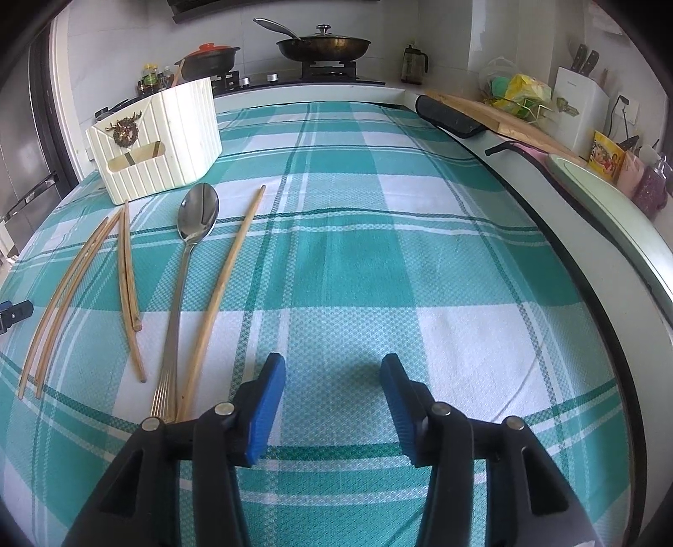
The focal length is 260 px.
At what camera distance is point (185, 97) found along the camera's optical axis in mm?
187

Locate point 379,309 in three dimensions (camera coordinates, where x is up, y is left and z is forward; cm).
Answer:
(-1.0, -2.8, 14.7)

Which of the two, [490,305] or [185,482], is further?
[490,305]

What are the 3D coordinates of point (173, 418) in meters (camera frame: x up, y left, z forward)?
(-0.065, 0.081, 0.103)

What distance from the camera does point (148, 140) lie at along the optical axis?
0.20 metres

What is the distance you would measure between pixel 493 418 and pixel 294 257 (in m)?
0.16

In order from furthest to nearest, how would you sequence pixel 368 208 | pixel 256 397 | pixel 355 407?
pixel 368 208 > pixel 355 407 > pixel 256 397

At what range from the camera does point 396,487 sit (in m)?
0.09

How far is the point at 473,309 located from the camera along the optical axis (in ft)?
0.48

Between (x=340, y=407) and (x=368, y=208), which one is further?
(x=368, y=208)

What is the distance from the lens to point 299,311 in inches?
5.76

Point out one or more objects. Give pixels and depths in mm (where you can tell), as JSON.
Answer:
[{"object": "cream ribbed holder box", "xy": [168, 138], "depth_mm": 206}, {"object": "knife block", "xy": [578, 105]}, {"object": "long metal spoon", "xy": [184, 261], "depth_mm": 168}, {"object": "teal checked tablecloth", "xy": [378, 252], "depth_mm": 177}, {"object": "cutting board", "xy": [505, 118]}, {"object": "pan", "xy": [324, 44]}]

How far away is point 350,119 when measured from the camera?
1.404 feet

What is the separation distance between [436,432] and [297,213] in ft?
0.62

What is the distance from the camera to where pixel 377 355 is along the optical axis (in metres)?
0.13

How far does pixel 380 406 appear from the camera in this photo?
11.2 cm

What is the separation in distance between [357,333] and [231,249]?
0.11 m

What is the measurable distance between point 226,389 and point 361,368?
2.73 inches
